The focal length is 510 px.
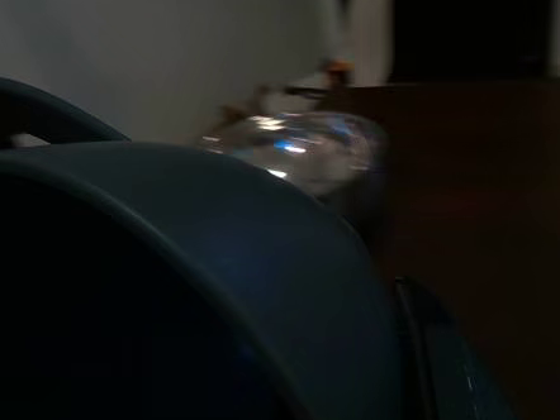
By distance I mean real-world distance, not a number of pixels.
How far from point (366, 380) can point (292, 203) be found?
2.8 cm

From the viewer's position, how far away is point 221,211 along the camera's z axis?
0.066 metres

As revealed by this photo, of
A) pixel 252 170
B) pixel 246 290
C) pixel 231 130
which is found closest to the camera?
pixel 246 290

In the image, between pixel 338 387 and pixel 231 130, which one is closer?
pixel 338 387

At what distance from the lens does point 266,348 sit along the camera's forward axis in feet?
0.180

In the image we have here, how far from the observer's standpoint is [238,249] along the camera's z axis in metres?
0.062

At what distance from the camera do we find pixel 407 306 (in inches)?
3.28

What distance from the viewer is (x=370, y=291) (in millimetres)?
74

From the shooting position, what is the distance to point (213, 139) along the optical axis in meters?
0.445

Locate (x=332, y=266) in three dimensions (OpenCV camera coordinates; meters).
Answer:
(0.007, 0.008, 0.071)

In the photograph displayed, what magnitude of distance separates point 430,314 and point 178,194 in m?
0.045

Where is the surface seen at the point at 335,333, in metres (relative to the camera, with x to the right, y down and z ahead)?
(0.007, 0.016, 0.064)

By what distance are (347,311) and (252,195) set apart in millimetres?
21

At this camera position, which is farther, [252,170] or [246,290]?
[252,170]

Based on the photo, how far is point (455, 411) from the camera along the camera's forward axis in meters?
0.065

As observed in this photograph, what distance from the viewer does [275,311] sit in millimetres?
59

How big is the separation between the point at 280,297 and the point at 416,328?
0.028 metres

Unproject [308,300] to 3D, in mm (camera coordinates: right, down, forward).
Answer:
(4, 11, 63)

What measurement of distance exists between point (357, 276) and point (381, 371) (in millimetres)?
14

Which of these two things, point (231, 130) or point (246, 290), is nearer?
point (246, 290)

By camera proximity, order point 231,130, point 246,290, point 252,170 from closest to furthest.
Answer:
point 246,290
point 252,170
point 231,130

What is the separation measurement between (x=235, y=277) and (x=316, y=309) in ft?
0.039

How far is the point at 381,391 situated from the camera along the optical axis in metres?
0.067
